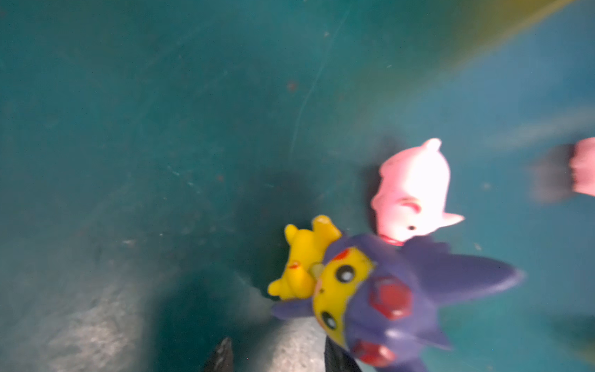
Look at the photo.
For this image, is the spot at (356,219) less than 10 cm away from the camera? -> No.
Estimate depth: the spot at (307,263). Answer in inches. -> That's 3.4 in.
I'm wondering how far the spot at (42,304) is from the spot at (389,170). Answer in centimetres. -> Around 14.9 cm.
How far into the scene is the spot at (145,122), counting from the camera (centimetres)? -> It's about 9.0 cm away.
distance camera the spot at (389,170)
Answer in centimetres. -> I'd estimate 12.3 cm.
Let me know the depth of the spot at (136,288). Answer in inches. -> Close to 3.2 in.
